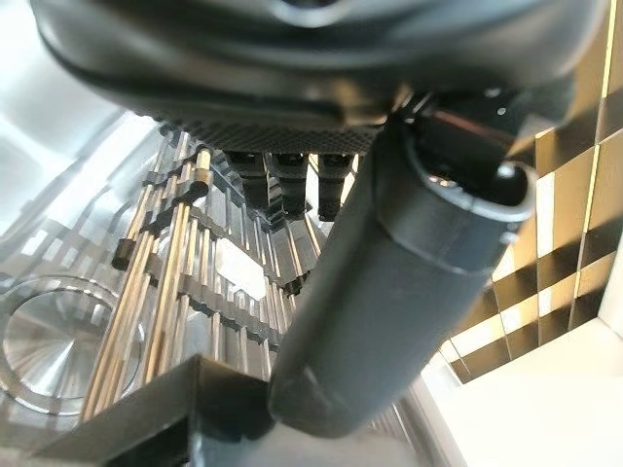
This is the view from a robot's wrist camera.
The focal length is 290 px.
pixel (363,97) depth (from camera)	5.2 centimeters
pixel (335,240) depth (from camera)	5.9 centimeters
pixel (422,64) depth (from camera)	4.6 centimeters
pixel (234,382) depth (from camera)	6.9 centimeters
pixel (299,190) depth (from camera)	15.0 centimeters
